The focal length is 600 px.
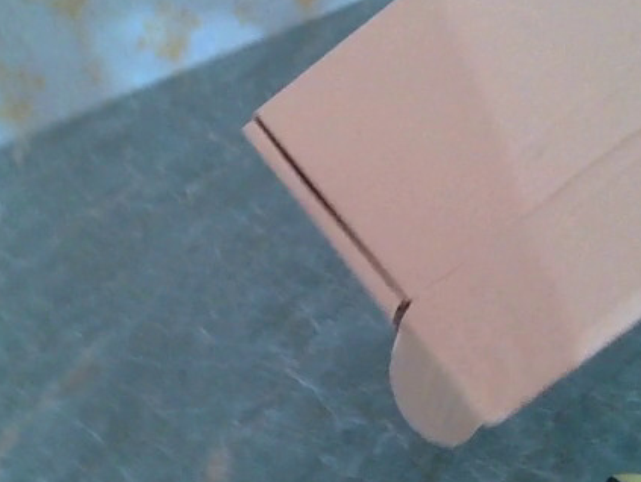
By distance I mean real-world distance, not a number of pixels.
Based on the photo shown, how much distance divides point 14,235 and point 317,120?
283 mm

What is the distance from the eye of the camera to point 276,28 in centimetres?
57.9

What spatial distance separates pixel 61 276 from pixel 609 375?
0.319 meters

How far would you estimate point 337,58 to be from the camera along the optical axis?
21.4 centimetres

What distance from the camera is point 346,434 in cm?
28.4

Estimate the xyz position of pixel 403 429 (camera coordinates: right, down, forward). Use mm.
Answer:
(40, 92, 285)

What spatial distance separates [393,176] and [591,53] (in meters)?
0.066

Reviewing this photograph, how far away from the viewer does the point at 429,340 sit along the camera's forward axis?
15.4 centimetres

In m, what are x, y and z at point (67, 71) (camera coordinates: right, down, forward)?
(-0.203, -0.135, 0.479)

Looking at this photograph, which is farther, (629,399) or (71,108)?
(71,108)

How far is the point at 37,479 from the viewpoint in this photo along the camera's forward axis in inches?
10.71

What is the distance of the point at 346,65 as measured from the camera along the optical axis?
21.1cm

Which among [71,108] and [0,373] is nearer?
[0,373]

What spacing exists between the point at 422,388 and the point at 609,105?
0.092 metres

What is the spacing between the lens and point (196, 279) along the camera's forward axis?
360 mm

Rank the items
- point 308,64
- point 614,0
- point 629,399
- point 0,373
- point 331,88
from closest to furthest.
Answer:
point 614,0, point 331,88, point 629,399, point 0,373, point 308,64

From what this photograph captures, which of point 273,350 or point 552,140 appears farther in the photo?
point 273,350

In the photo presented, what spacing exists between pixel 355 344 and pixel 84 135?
0.296 metres

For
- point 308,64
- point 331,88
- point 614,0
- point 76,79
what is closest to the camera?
point 614,0

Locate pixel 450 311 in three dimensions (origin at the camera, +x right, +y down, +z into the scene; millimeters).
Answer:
(34, 18, 155)

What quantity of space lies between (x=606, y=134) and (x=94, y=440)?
258mm

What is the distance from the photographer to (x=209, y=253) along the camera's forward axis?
14.79 inches

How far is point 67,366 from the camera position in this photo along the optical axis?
0.318 meters
